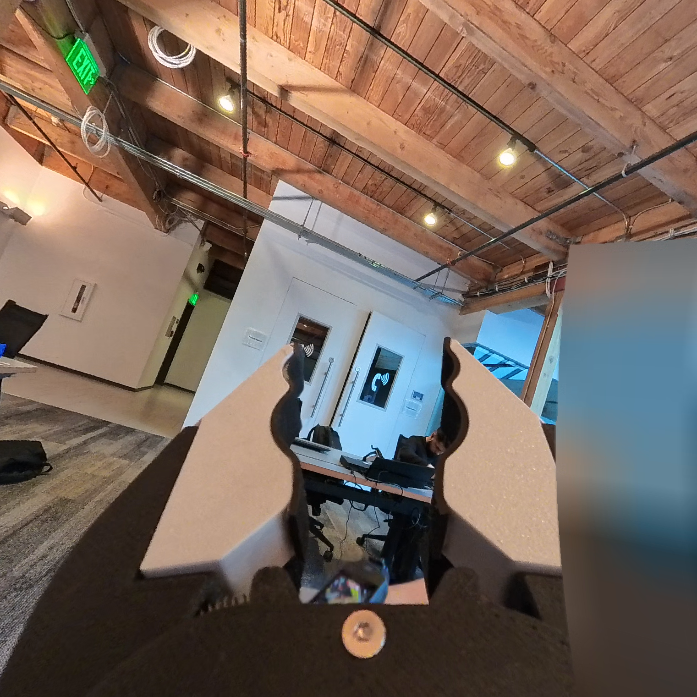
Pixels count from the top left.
**I'm trying to figure out how much farther back point <40, 5> is than point <687, 183>. Any idea? I need it in m. Tell me briefly.**
Looks like 0.45 m.

**I'm trying to figure out how much farther back point <99, 405> is than point <6, 405>. Any idea? I need it in m. Tell me briefly.**
Looks like 1.25 m.

**I'm trying to figure out how much farther back point <301, 68> is than point <638, 129>. Any idea? I need it in m. Tell me briefly.**
Looks like 0.74 m.

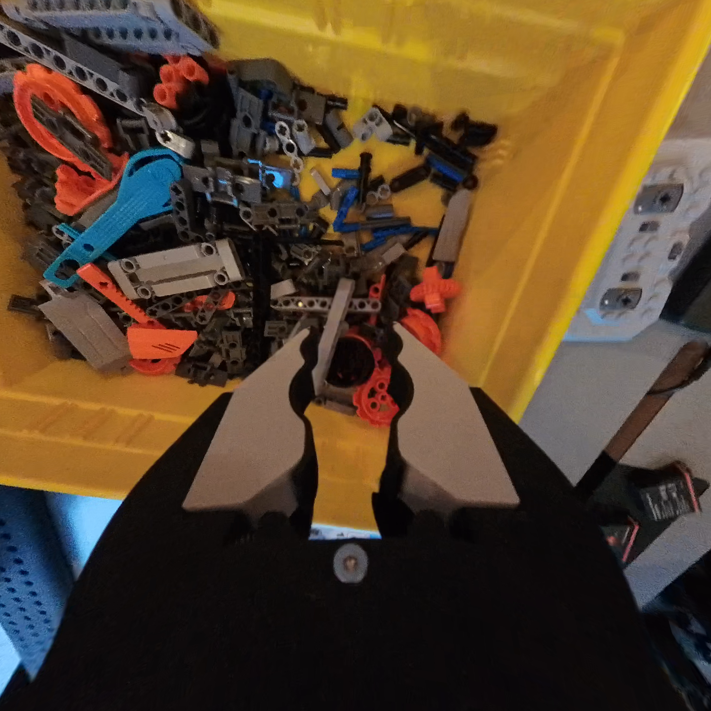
**I'm trying to figure out how much farther back point <645, 573> is than point <217, 420>. Any idea? I need it in m. Tell me briefly.**
Looks like 0.25 m.

**I'm trying to figure out how much farther back point <204, 190> is than point <298, 490>. Any idea? I need it in m. Tell me briefly.**
Looks like 0.08 m.

**I'm trying to figure out how much farther back point <504, 123> is than point <393, 687>. Any idea? I need it in m. Tell me briefly.**
Looks like 0.11 m.

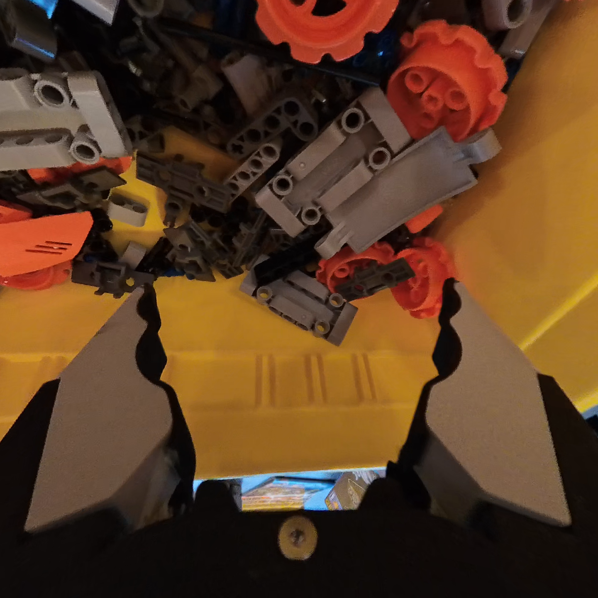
**I'm trying to figure out how much farther back point <247, 242> is than point <562, 436>. Any idea? I need it in m. Tell me briefly.**
Looks like 0.09 m.

